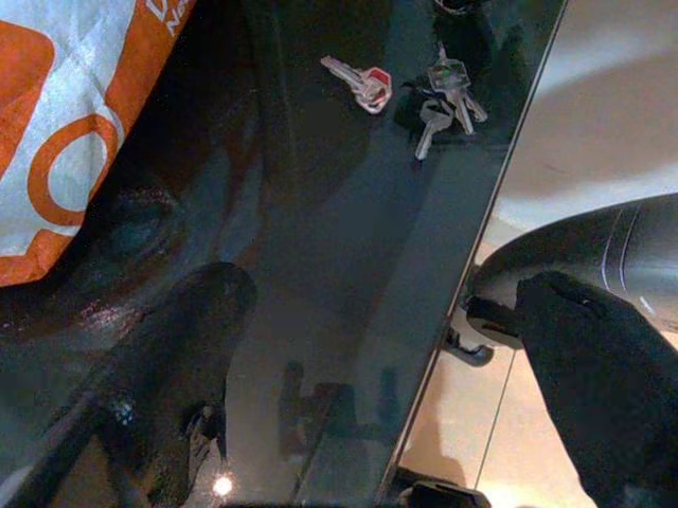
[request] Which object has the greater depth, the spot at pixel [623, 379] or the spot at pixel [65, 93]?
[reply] Farther: the spot at pixel [65, 93]
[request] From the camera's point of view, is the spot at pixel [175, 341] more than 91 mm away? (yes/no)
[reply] no
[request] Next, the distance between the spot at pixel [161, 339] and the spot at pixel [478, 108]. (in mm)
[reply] 258 mm
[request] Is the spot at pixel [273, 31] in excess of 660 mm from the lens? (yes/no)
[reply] no
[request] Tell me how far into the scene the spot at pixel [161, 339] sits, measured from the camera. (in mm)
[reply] 67 mm from the camera.
